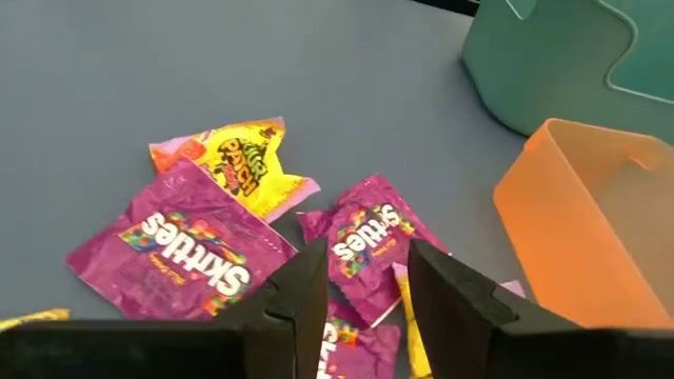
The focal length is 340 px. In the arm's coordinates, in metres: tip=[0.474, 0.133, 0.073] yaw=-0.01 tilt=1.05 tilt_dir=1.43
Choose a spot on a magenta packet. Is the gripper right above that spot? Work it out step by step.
Magenta packet: at (185, 253)
Spot straight below the gripper: (325, 326)
Error right in the picture ≈ -0.070 m
Error up in the picture ≈ 0.022 m
Picture right, in the arm's axes = (cos(yaw), sin(yaw)) = (cos(-0.01), sin(-0.01)) = (1.000, -0.010)
Picture up, in the arm's axes = (-sin(yaw), cos(yaw)) = (0.010, 1.000)
Move = error right × picture right + error up × picture up = -0.070 × (1.000, -0.010) + 0.022 × (0.010, 1.000) = (-0.070, 0.023) m
Goal = tip + move = (0.474, 0.133) + (-0.070, 0.023) = (0.404, 0.156) m
Length of the move = √((-0.070)² + 0.023²) = 0.074 m
Lined up (within 0.02 m)? 0.074 ≥ 0.02, so no
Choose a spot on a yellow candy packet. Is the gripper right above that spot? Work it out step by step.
Yellow candy packet: at (233, 151)
Spot straight below the gripper: (325, 326)
Error right in the picture ≈ -0.060 m
Error up in the picture ≈ 0.085 m
Picture right, in the arm's axes = (cos(yaw), sin(yaw)) = (cos(-0.01), sin(-0.01)) = (1.000, -0.010)
Picture up, in the arm's axes = (-sin(yaw), cos(yaw)) = (0.010, 1.000)
Move = error right × picture right + error up × picture up = -0.060 × (1.000, -0.010) + 0.085 × (0.010, 1.000) = (-0.059, 0.086) m
Goal = tip + move = (0.474, 0.133) + (-0.059, 0.086) = (0.415, 0.219) m
Length of the move = √((-0.059)² + 0.086²) = 0.104 m
Lined up (within 0.02 m)? 0.104 ≥ 0.02, so no
